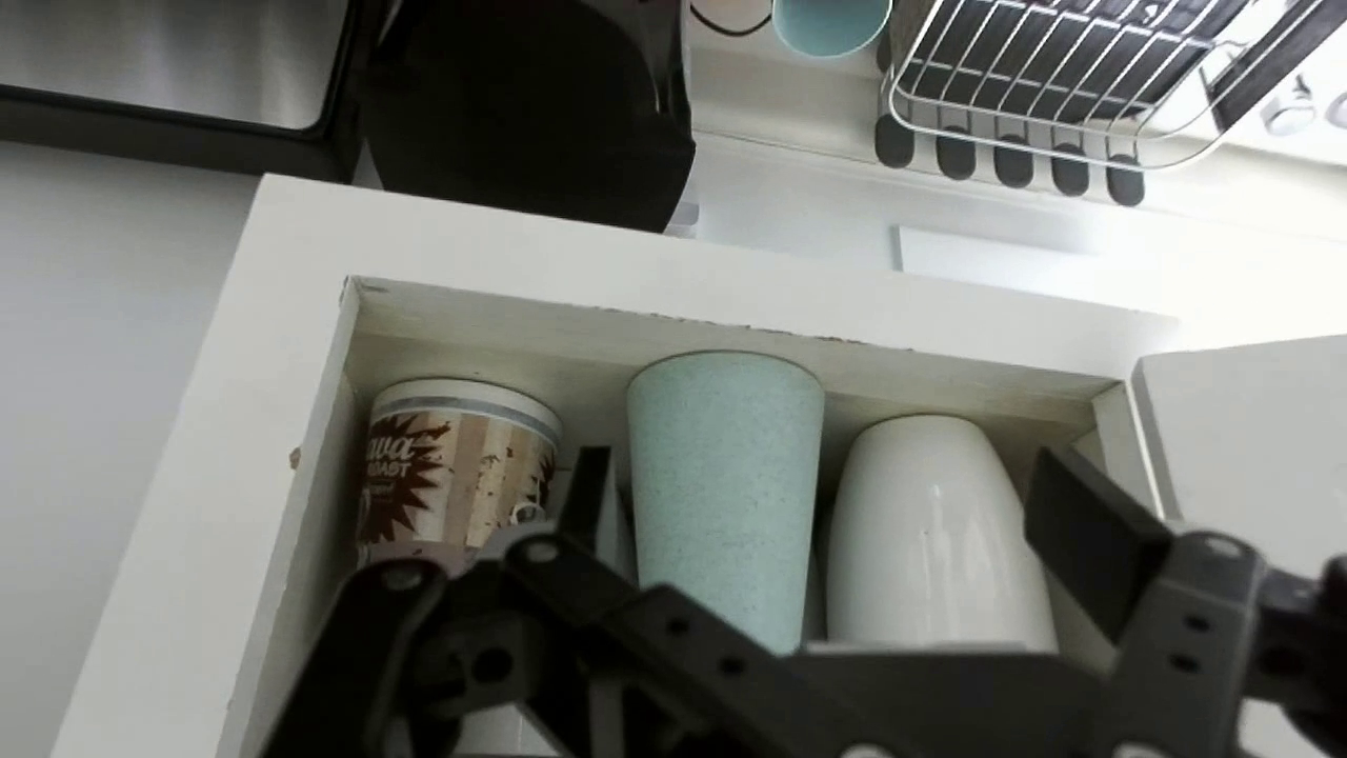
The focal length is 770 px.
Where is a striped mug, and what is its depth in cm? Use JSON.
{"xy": [463, 464], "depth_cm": 32.8}
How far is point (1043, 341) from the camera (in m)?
0.32
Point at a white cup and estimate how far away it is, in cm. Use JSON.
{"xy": [937, 537], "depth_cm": 32.2}
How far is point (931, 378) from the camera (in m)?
0.32
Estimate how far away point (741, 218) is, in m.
0.73
